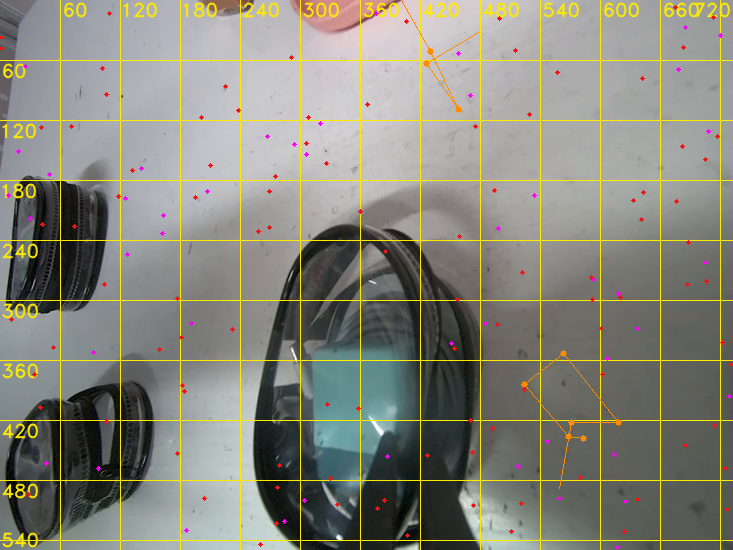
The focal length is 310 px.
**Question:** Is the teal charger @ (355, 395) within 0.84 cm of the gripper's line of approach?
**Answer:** No.

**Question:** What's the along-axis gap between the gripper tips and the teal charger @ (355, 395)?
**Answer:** About 1.3 cm.

